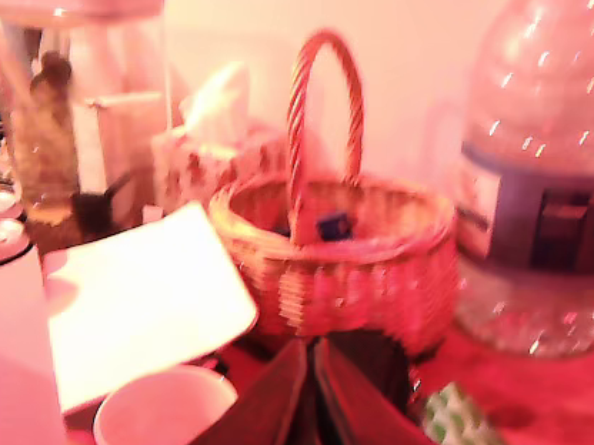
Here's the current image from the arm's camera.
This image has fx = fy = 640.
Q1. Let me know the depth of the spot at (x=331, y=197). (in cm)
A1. 63.7 cm

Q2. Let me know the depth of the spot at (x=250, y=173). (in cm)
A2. 68.1 cm

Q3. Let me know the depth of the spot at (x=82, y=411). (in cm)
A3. 41.3 cm

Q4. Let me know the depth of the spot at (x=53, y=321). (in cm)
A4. 49.8 cm

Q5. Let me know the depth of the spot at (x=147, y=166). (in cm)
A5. 73.7 cm

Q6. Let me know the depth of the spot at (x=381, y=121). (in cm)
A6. 68.0 cm

